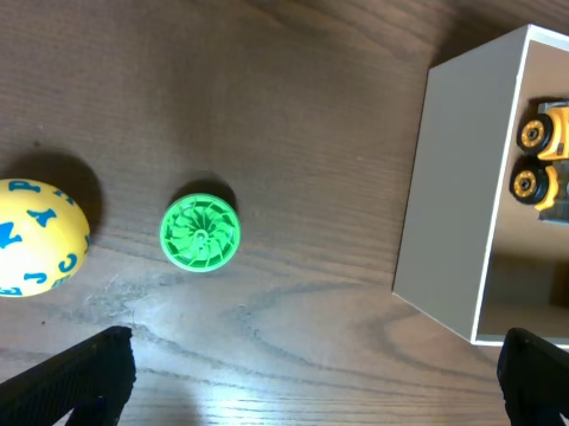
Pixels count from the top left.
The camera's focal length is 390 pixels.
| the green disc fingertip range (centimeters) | 17.1 |
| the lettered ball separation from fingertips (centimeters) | 17.5 |
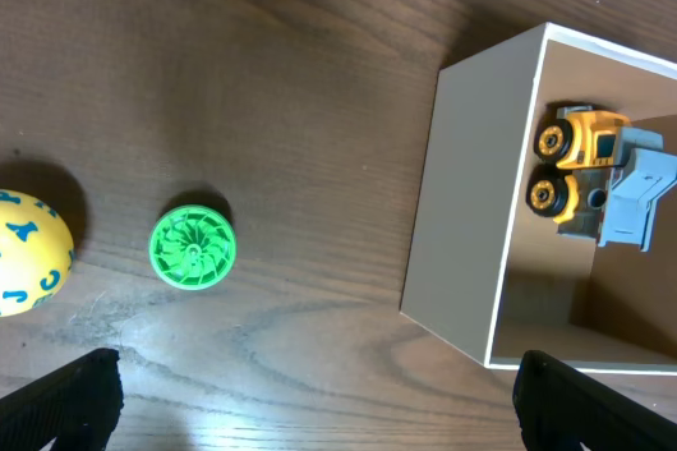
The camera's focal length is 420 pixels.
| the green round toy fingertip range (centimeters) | 17.1 |
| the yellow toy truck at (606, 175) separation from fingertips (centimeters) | 29.2 |
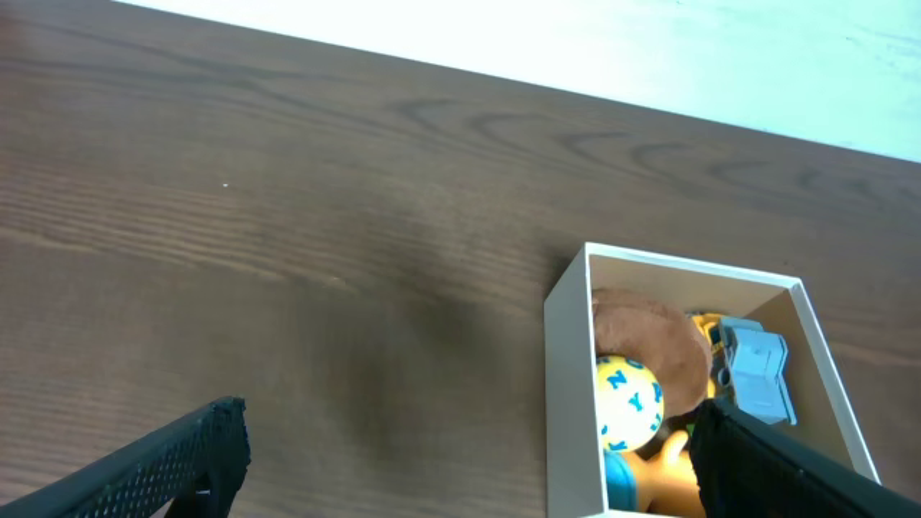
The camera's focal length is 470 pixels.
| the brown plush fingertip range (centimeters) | 28.5 |
